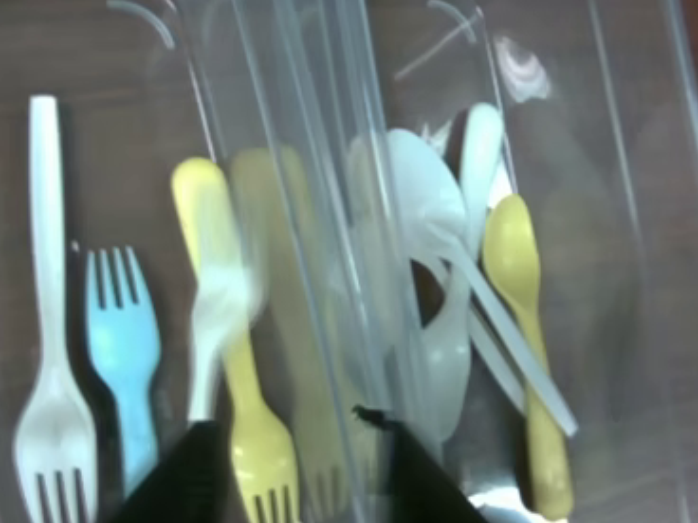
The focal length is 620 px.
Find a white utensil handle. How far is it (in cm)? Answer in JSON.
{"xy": [44, 108], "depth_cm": 23.7}
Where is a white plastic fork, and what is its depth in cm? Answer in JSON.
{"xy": [57, 431], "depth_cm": 22.6}
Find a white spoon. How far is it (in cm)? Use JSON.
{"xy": [431, 211], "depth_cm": 27.1}
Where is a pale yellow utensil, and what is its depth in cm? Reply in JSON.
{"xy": [513, 252], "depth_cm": 29.0}
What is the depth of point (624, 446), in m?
0.319
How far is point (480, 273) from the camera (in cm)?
28.7
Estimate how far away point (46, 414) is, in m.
0.226
